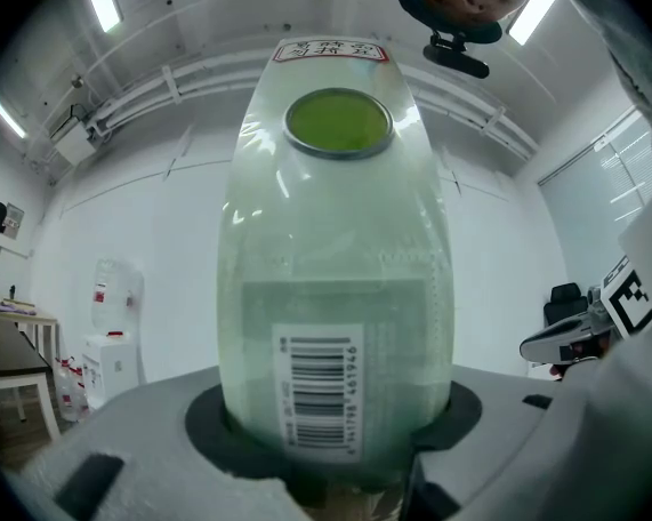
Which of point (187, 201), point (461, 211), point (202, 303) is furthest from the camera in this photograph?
point (461, 211)

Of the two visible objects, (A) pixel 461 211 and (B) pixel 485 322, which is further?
(A) pixel 461 211

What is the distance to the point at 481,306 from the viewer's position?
0.930m

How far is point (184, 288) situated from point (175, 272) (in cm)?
13.0

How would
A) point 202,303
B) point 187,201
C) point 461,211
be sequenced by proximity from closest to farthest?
1. point 202,303
2. point 187,201
3. point 461,211

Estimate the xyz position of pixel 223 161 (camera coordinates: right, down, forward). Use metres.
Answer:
(-0.781, -0.755, 1.119)

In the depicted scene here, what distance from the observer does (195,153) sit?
45.92 inches

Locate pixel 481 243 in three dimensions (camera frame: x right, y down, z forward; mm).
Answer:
(1235, -149, 1084)

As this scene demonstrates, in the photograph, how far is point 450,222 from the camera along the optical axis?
43.60 inches

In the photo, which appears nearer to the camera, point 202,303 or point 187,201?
point 202,303

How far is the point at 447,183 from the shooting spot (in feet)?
4.057

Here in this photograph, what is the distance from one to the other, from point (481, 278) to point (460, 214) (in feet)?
1.746

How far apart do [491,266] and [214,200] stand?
2097 millimetres

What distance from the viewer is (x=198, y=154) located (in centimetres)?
114.5

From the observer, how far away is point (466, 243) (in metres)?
1.065

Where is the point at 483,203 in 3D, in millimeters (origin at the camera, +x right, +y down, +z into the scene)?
(1469, -557, 1231)

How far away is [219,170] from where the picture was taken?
109.3cm

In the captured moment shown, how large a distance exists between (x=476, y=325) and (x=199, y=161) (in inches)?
94.13

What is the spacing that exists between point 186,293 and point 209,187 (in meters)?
0.720

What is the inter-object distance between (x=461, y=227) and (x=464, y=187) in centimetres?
49.3

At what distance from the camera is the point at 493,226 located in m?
1.162

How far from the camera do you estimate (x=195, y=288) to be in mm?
853

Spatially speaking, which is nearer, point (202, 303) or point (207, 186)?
point (202, 303)
